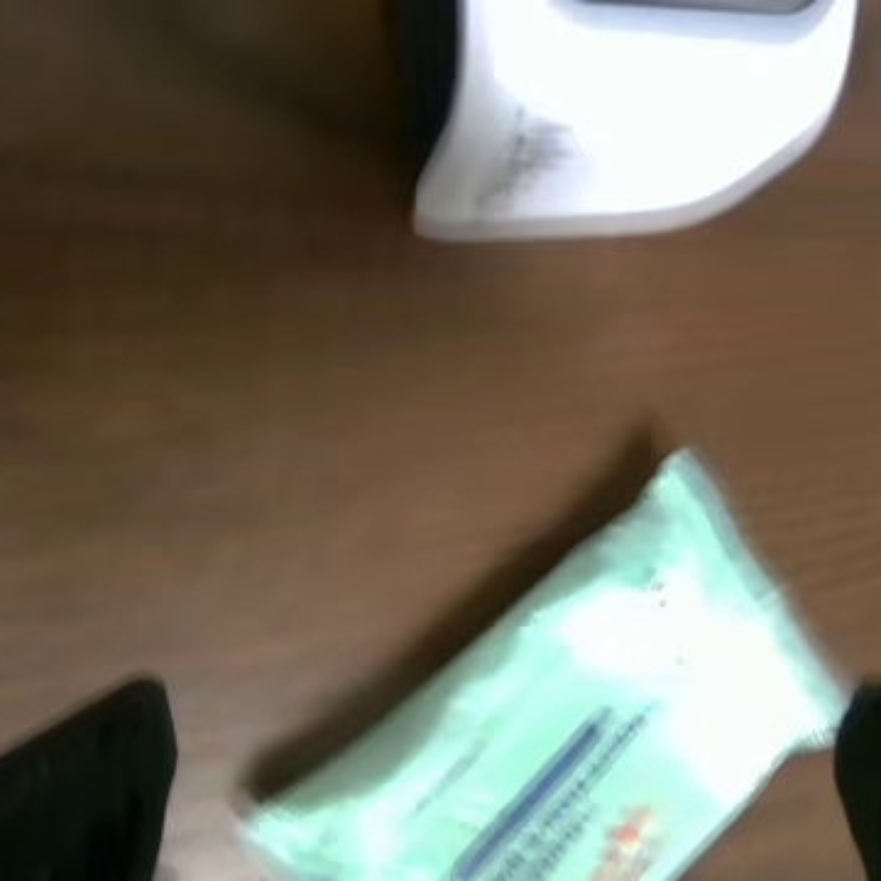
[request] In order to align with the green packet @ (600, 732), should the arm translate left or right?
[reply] right
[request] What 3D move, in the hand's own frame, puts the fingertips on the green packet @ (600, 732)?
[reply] Right by 0.023 m, down by 0.065 m, forward by 0.061 m.
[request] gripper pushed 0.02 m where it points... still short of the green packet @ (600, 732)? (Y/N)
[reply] Y.
